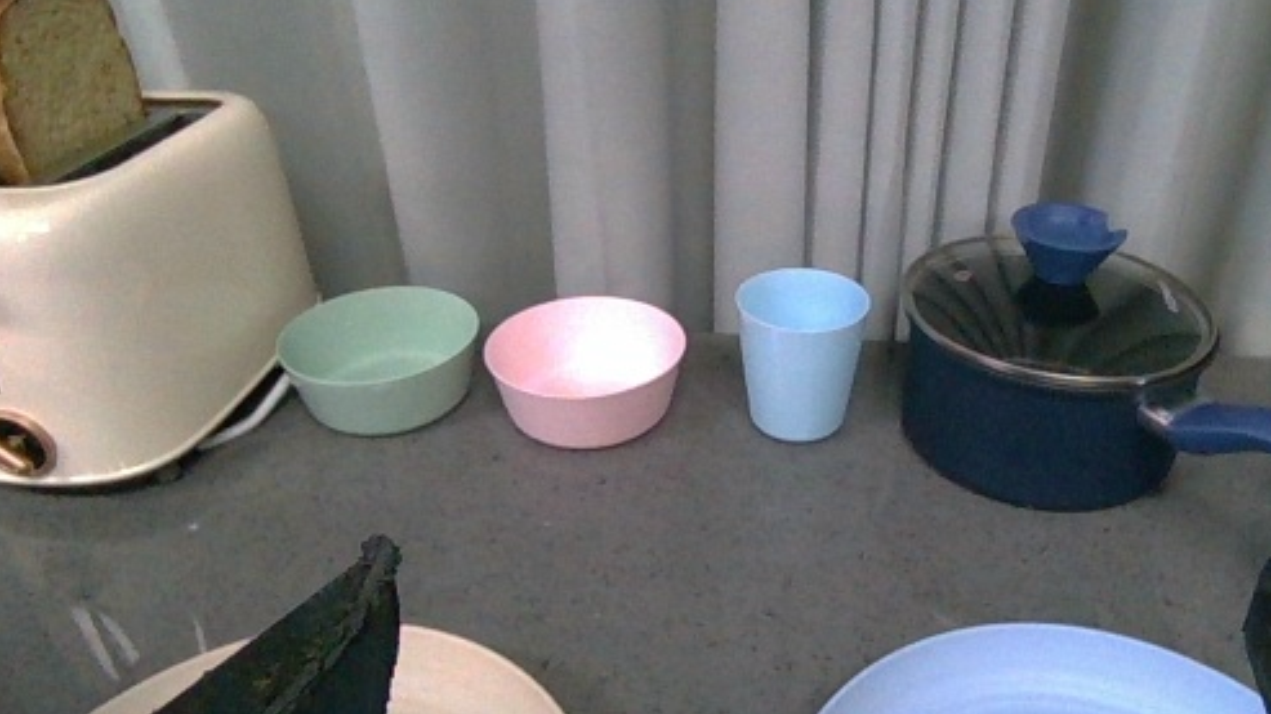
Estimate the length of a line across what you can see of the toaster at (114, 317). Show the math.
True size ≈ 15.3 cm
Edge pixels: (67, 178), (165, 465)
Size in the image = sqrt((165 - 67)^2 + (465 - 178)^2) = 303 px
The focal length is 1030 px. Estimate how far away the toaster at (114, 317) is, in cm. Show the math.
Distance from the camera = focal length * true size / size in the image = 1030 * 15.3 / 303 = 52.0 cm
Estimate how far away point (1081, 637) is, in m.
0.428
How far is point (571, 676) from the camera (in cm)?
43.9
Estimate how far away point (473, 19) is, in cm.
62.5
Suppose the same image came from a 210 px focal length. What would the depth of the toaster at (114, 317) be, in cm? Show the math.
Distance from the camera = focal length * true size / size in the image = 210 * 15.3 / 303 = 10.6 cm
